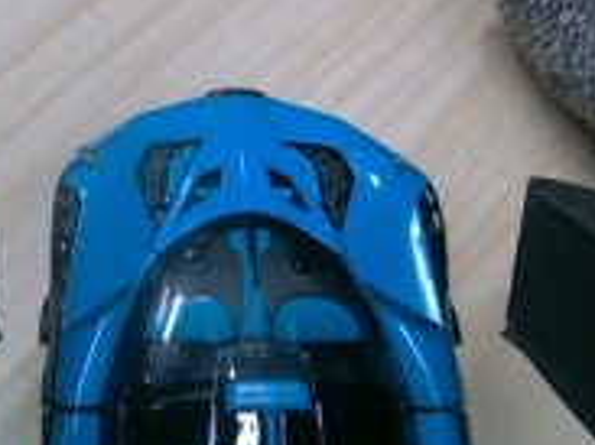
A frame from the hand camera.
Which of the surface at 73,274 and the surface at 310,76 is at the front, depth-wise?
the surface at 73,274
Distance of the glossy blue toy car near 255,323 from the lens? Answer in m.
0.088 m
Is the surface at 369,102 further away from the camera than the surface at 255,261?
yes
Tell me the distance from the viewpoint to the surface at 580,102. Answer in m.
0.160 m
